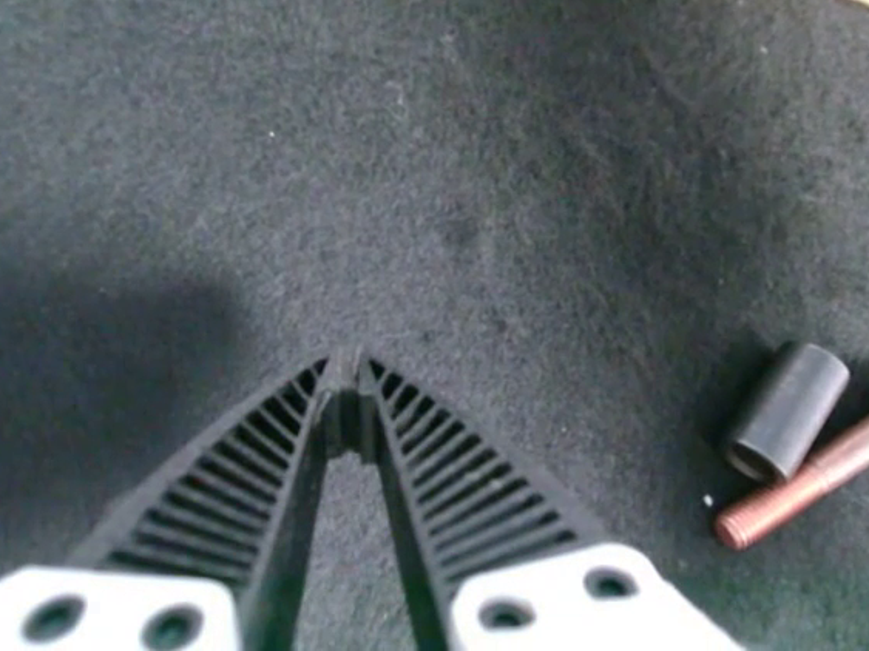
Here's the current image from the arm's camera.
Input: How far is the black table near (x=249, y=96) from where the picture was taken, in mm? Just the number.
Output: 157
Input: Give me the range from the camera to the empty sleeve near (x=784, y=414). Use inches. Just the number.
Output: 6.4
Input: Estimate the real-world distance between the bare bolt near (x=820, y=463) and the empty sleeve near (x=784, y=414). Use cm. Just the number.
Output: 1.8
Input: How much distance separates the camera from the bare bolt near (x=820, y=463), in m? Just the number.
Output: 0.168
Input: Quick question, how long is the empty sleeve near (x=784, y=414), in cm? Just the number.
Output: 3.6
